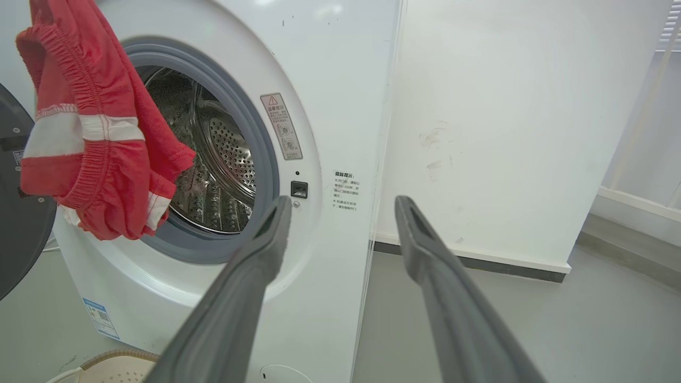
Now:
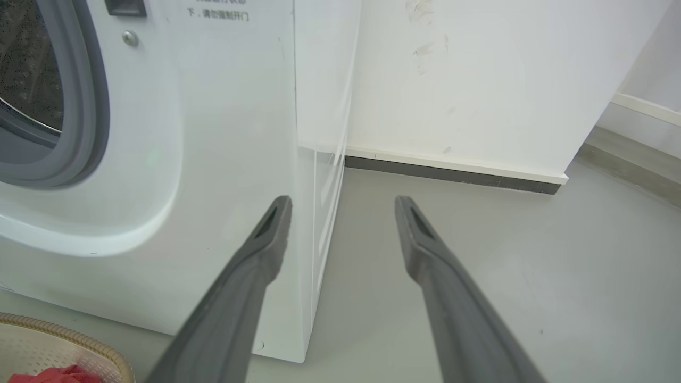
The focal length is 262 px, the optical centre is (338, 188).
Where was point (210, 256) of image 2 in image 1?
[303, 313]
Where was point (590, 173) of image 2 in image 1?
[596, 262]
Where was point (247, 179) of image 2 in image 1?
[339, 269]
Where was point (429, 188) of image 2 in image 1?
hidden
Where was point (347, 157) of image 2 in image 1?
[376, 243]
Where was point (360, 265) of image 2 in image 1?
[388, 338]
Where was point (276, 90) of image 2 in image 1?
[362, 232]
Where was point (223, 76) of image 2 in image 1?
[340, 226]
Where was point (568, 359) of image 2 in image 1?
out of view
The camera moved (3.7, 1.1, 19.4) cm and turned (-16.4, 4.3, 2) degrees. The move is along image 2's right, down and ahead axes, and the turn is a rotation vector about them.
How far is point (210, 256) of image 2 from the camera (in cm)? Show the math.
Match in image 1: (303, 313)
Lens distortion: small
Without the rotation = (303, 313) rotated by (16.4, -4.3, -2) degrees = (289, 232)
Shift in x = 289 - 210 = 79 px
Pixels from centre = 289 - 338 = -49 px
Depth = (focal length * move right - pixels from centre * move ahead) / shift = (262 * 3.7 - (-49) * 19.4) / 79 = (969.4 - (-950.6)) / 79 = 1920 / 79 = 24.3 cm
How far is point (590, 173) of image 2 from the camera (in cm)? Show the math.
Match in image 1: (596, 262)
Lens distortion: too large to triangulate
Depth by eye ~ 94.0 cm
